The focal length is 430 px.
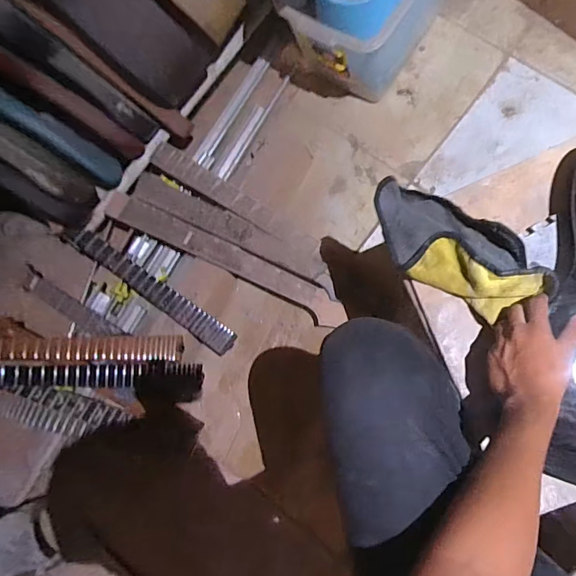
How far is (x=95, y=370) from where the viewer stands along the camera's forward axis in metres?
1.055

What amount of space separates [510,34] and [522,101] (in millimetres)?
176

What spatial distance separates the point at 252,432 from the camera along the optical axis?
41.38 inches

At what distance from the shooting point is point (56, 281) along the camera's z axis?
3.976 ft

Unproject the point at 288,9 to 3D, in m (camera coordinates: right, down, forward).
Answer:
(0.012, -0.562, 0.929)

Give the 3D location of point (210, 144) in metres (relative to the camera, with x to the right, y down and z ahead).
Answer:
(-0.176, -0.346, 1.126)

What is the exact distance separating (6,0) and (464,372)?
97.1cm

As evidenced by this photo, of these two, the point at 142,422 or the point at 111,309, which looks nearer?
the point at 142,422

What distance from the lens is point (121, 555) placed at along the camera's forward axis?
1014 millimetres

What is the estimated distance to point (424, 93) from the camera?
1076 millimetres

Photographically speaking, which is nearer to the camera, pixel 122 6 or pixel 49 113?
pixel 122 6

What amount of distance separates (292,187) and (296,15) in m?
0.342

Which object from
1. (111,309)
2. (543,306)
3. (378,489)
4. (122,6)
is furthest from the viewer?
(111,309)

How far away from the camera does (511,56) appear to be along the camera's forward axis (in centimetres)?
102.8

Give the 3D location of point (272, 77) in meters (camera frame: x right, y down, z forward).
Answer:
(-0.028, -0.546, 1.189)

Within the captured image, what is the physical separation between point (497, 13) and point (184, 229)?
93.2cm

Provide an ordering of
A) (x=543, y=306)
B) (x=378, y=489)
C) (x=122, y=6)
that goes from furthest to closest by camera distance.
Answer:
1. (x=122, y=6)
2. (x=543, y=306)
3. (x=378, y=489)

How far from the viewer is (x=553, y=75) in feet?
3.251

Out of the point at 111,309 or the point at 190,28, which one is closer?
the point at 190,28

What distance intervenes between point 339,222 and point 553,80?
619 millimetres

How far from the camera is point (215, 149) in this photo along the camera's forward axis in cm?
113.0

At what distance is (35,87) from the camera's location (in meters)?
0.946

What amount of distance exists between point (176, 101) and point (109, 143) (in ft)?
0.586
